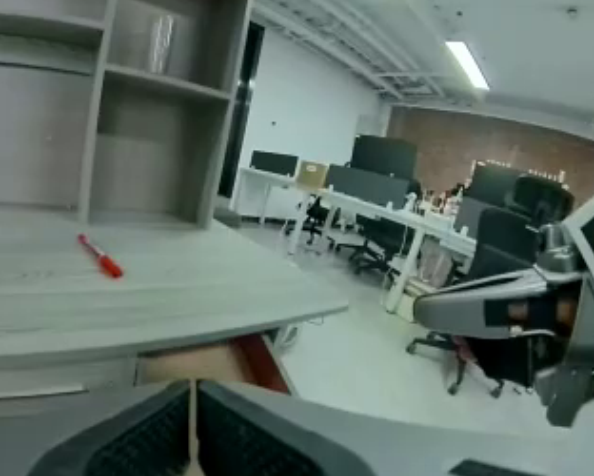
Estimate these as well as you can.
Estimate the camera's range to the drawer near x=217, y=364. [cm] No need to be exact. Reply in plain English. The camera sees the drawer near x=217, y=364 at a depth of 38 centimeters.
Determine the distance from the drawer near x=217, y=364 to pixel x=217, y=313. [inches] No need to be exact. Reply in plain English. The distance of the drawer near x=217, y=364 from pixel x=217, y=313 is about 6 inches.
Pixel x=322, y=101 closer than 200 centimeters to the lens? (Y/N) N.
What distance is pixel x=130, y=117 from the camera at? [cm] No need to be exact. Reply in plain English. Pixel x=130, y=117 sits 49 centimeters from the camera.
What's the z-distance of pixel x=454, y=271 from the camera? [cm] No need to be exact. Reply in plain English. Measured from the camera, pixel x=454, y=271 is 187 centimeters away.
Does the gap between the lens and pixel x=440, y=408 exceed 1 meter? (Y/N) Y.
